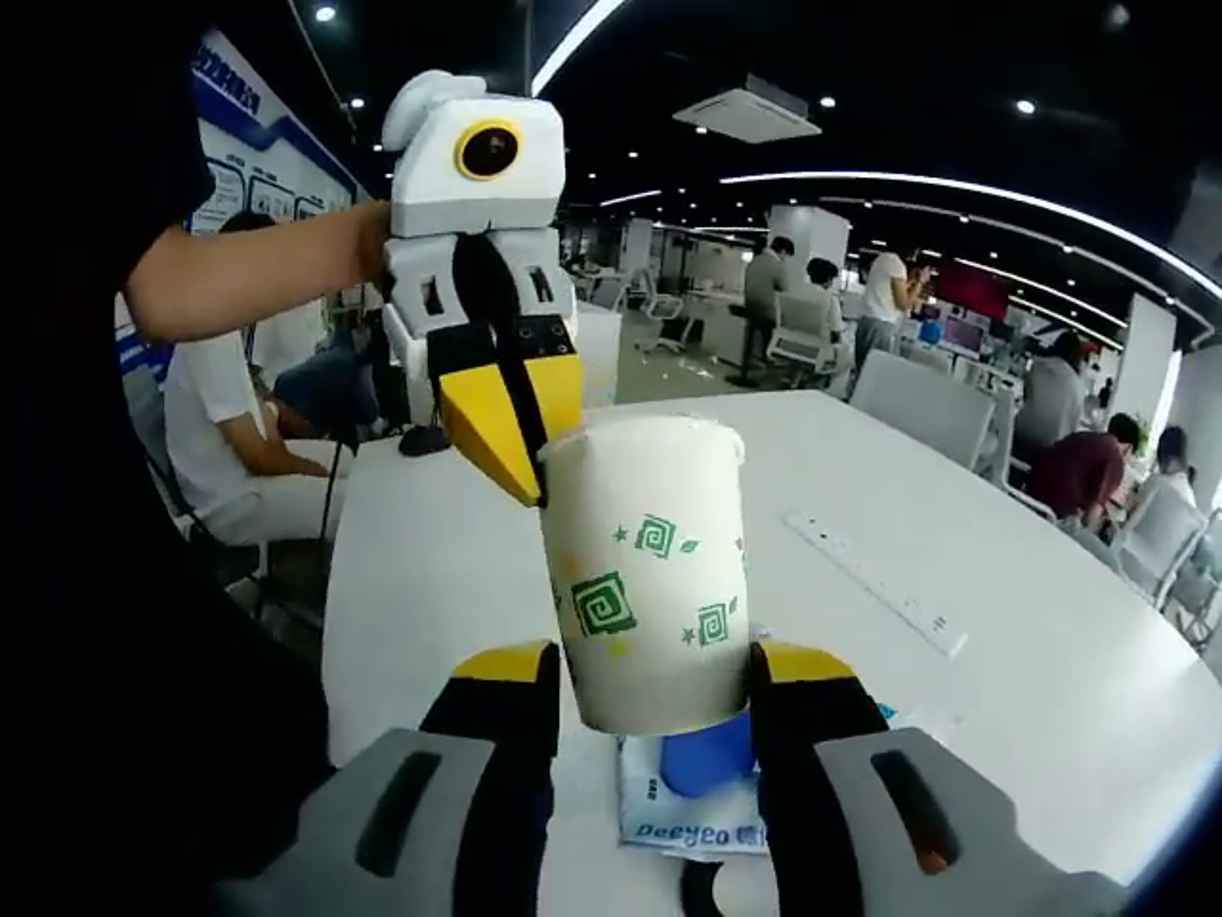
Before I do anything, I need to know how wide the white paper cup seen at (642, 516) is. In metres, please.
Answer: 0.052 m
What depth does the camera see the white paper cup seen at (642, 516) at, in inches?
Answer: 3.8 in
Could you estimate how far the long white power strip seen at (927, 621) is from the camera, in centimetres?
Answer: 38.0 cm
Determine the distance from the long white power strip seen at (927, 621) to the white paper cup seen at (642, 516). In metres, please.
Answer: 0.491 m
